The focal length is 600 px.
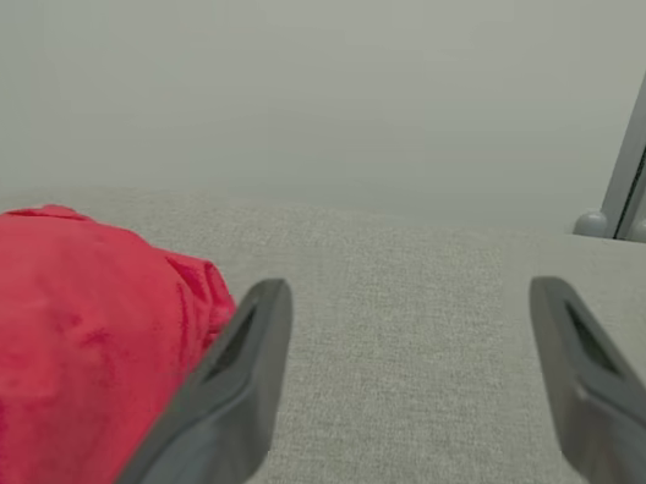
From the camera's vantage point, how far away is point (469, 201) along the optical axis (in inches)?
28.76

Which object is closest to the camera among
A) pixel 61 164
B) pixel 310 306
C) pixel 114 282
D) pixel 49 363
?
pixel 49 363

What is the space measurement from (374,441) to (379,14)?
52.5 cm

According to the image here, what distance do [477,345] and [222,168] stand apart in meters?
0.540

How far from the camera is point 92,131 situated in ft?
2.525

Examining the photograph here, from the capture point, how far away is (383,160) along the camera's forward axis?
72.5 cm

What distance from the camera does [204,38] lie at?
27.12 inches

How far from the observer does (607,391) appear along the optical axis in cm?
7.3

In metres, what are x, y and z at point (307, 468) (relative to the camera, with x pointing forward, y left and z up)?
(0.219, 0.005, -0.082)

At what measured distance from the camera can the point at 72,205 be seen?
419 mm

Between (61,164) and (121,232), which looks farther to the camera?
(61,164)

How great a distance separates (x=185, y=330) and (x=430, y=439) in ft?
0.336

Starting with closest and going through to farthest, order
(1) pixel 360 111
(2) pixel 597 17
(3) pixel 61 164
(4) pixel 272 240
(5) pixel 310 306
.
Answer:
(5) pixel 310 306 → (4) pixel 272 240 → (2) pixel 597 17 → (1) pixel 360 111 → (3) pixel 61 164

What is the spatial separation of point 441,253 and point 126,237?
184mm

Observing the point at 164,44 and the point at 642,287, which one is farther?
the point at 164,44

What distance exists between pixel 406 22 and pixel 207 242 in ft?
1.296

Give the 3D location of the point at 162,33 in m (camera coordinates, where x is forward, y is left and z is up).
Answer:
(0.694, 0.171, 0.228)

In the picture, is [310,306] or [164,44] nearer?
[310,306]

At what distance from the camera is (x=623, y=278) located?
0.347m

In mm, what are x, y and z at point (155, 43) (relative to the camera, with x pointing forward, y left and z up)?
(701, 179, 219)

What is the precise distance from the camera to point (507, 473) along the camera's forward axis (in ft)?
0.709

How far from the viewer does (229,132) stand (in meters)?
0.740

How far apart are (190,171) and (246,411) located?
28.32 inches
